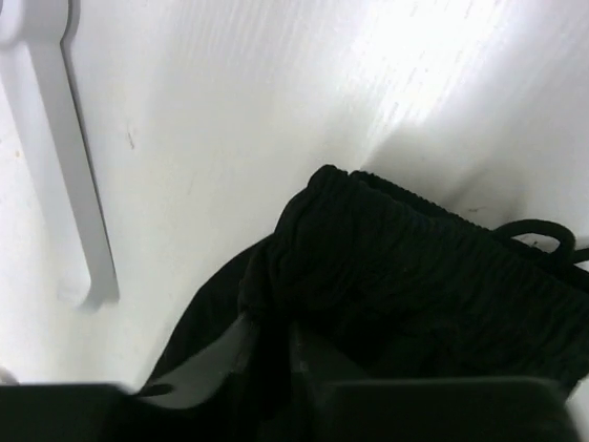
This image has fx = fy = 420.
**How far away along the pointing direction is the thin black drawstring @ x=563, y=254 from the gripper fingertips in m? Reply in plain English.**
The forward offset of the thin black drawstring @ x=563, y=254 from the gripper's fingertips along the gripper's pointing direction is 0.020 m.

**Sideways move to line up with the thin black drawstring @ x=563, y=254, please. (Unit: m) Reply in plain English.**
Centering the tool tip on the thin black drawstring @ x=563, y=254 calls for a sideways translation of 0.109 m right.

